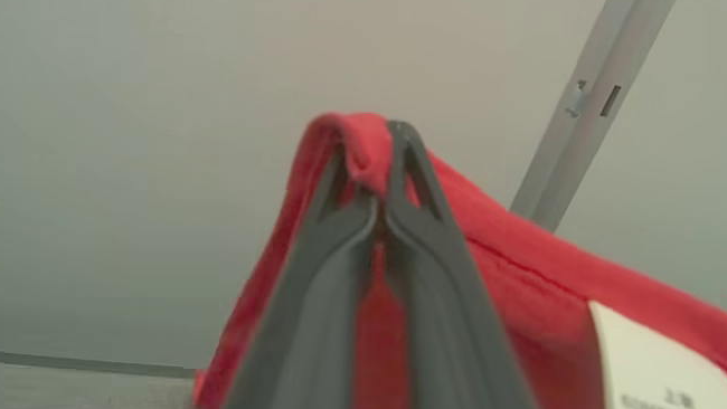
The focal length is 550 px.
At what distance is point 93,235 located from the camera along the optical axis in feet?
1.746

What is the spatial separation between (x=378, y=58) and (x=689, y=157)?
363mm

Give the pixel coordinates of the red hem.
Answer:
[543, 285]

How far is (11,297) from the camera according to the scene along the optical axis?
1.818ft

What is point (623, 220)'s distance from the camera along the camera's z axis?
0.616m

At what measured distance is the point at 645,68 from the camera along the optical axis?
0.516 metres

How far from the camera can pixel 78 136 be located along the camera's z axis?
0.477 m

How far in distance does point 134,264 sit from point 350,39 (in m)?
0.309

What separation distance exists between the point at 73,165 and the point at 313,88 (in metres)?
0.229

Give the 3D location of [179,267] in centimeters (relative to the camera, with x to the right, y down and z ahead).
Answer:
(-18.2, 6.1, 56.3)

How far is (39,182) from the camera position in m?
0.496

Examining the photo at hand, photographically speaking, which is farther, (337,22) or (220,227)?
(220,227)

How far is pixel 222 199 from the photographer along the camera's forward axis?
0.530 meters

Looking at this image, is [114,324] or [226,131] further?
[114,324]

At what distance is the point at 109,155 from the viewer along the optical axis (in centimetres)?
49.1

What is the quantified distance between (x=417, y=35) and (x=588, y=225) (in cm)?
30.1

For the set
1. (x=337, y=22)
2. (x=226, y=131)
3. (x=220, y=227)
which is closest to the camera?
(x=337, y=22)

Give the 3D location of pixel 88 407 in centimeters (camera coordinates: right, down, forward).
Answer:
(-12.4, 9.1, 26.2)
